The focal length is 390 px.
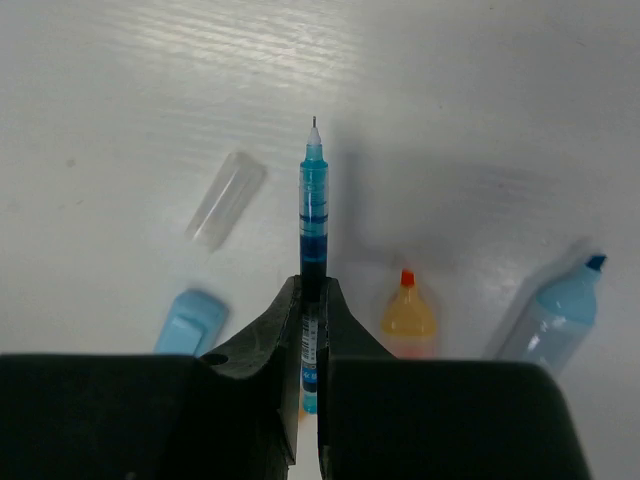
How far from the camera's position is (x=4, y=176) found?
16.9 cm

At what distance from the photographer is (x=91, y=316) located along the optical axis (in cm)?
19.5

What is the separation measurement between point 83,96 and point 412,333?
16.0 centimetres

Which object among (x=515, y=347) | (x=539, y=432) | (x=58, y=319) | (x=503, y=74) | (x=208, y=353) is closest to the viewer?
(x=539, y=432)

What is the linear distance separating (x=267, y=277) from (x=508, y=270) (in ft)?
0.328

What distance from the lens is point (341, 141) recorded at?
14.4cm

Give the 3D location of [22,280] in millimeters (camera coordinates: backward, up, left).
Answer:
(-191, -21, 151)

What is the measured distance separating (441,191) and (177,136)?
10.3 cm

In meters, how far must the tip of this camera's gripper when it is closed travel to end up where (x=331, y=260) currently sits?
0.020

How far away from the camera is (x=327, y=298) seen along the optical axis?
0.117 meters

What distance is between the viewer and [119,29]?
0.138 meters

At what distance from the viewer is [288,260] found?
0.549ft

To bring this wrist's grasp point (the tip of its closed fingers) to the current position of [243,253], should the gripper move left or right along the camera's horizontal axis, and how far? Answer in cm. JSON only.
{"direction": "left", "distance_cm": 3.1}

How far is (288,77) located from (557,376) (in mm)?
160

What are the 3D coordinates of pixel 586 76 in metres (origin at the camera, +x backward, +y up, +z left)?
(-0.126, 0.052, -0.084)

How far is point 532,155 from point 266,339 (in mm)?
112

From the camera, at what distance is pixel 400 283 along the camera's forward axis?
0.158 m

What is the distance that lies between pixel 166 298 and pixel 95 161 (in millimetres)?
68

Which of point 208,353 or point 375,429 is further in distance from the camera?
point 208,353

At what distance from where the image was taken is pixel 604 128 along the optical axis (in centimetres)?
13.1

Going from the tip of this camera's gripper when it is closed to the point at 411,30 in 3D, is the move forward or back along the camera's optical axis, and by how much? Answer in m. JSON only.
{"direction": "back", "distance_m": 0.022}

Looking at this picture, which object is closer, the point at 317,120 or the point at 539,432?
the point at 539,432

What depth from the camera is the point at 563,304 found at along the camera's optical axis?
148 millimetres

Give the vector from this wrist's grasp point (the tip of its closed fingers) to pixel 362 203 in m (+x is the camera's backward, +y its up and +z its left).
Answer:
(-0.004, 0.032, -0.019)

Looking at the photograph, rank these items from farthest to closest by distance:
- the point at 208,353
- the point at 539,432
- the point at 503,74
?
the point at 503,74 → the point at 208,353 → the point at 539,432

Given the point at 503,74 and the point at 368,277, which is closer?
the point at 503,74

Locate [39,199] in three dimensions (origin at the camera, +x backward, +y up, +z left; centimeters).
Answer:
(-17.1, 1.7, 12.8)
